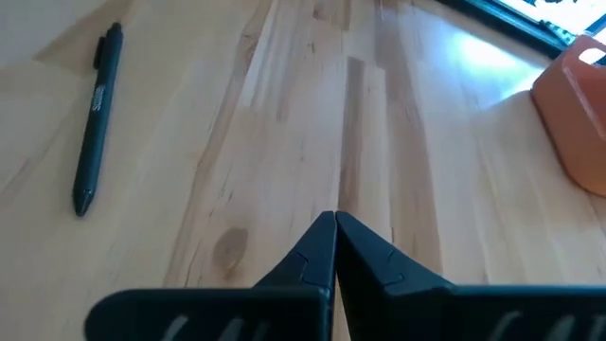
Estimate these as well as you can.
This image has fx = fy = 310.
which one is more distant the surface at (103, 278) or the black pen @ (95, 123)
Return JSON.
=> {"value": "black pen @ (95, 123)"}
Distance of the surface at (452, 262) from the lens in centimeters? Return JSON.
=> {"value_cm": 23.0}
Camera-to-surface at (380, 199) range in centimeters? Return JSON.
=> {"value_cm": 23.5}
